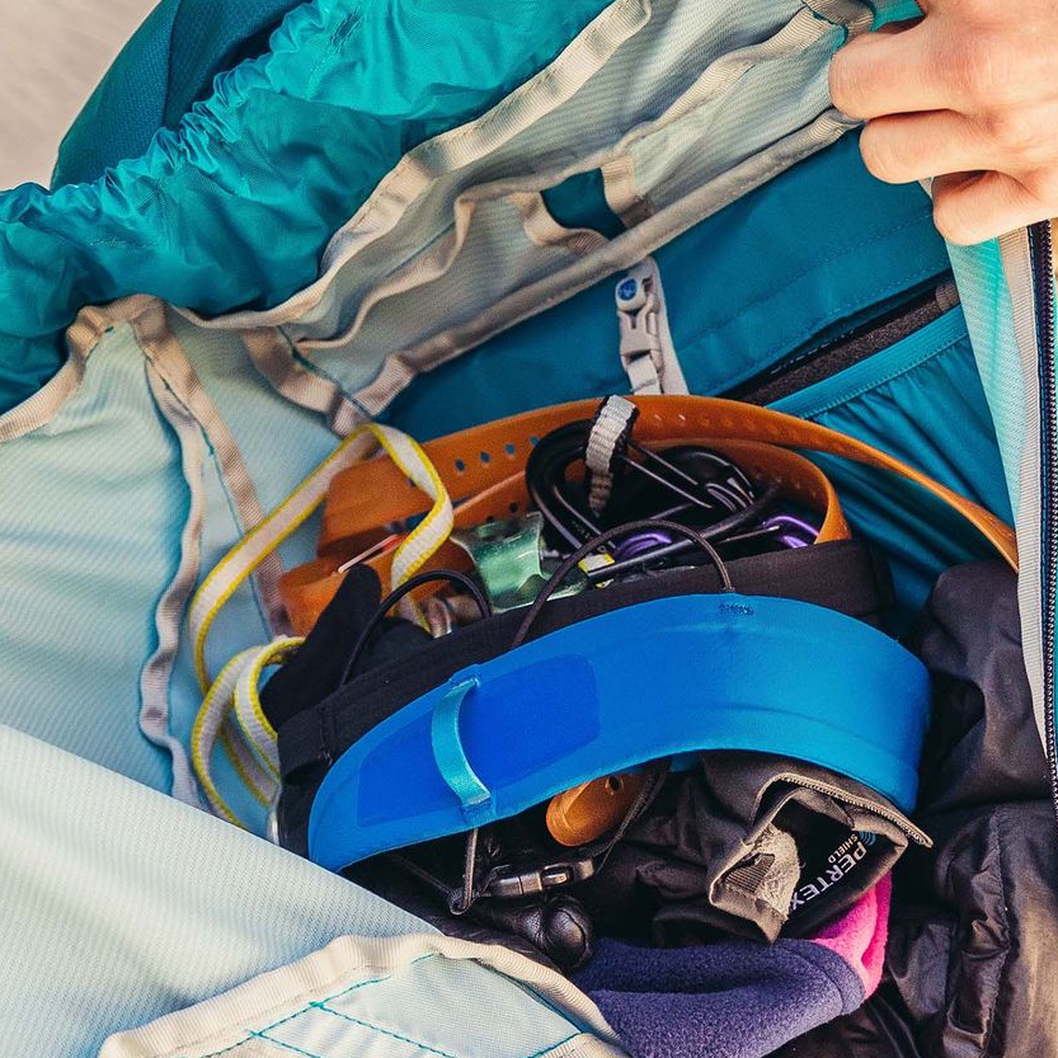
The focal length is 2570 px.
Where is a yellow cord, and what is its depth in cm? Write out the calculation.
Location: (249, 663)
Opposite edges: (198, 790), (396, 429)
Size in the image = sqrt((396 - 198)**2 + (790 - 429)**2) = 412 px
True size ~ 14.0 cm
Distance from the camera = focal length * true size / size in the image = 2570 * 14.0 / 412 = 87.3 cm
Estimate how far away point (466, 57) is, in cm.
82.9
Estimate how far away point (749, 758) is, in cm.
76.7
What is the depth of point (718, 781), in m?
0.770
